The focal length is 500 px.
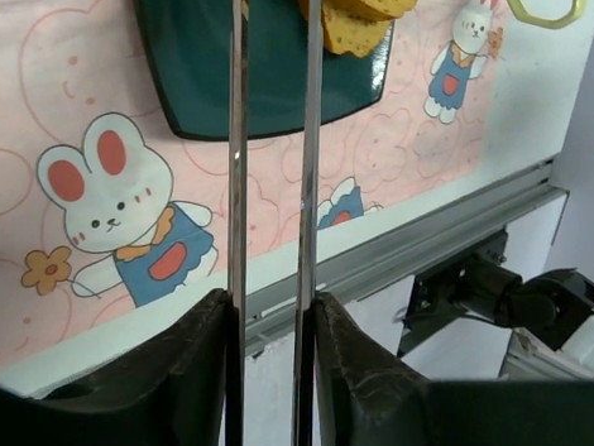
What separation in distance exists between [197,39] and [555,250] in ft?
2.448

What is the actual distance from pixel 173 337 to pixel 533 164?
0.669 meters

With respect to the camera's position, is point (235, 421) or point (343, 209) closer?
point (235, 421)

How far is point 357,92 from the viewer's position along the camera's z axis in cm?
33.9

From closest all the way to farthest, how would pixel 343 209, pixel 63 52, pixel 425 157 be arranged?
pixel 63 52 < pixel 343 209 < pixel 425 157

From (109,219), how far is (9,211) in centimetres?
5.0

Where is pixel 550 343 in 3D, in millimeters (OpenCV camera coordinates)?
(261, 124, 506)

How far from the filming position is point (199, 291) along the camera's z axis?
1.081ft

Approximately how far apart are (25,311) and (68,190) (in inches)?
2.67

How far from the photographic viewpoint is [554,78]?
601mm

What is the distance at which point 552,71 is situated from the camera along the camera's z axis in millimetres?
588

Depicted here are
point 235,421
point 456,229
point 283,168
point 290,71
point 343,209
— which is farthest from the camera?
point 456,229

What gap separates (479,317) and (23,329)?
17.69 inches

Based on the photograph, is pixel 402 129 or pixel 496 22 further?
pixel 496 22

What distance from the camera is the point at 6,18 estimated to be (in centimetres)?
20.4

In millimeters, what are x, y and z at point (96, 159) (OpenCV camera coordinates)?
(-101, -32, 250)

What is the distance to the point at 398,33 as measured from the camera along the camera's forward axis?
14.82 inches

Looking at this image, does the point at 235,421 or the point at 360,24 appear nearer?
the point at 235,421

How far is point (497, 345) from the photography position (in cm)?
83.0

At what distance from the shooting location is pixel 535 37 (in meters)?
0.528

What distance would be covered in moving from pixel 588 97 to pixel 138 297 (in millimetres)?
680

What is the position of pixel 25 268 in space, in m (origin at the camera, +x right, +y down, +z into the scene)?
(-0.136, 0.023, 0.244)

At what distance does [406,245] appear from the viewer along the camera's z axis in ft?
1.648
